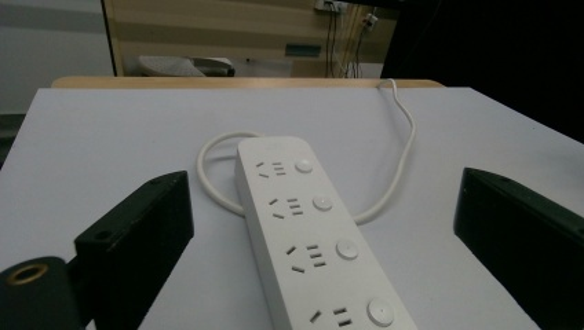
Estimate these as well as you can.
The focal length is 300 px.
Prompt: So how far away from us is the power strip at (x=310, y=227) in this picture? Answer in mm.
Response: 203 mm

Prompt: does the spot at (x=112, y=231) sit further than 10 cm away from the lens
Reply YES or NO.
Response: NO

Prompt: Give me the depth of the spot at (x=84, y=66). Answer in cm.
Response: 122.6 cm

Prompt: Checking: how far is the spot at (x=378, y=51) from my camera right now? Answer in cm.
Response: 175.0 cm

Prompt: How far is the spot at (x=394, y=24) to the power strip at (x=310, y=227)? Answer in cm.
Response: 179.6 cm

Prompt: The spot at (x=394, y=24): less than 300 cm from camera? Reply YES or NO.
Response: YES

